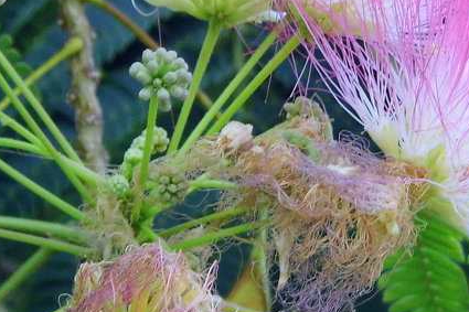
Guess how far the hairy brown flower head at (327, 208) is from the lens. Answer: Around 6.9 in
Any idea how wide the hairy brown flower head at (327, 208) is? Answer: Around 0.8 in
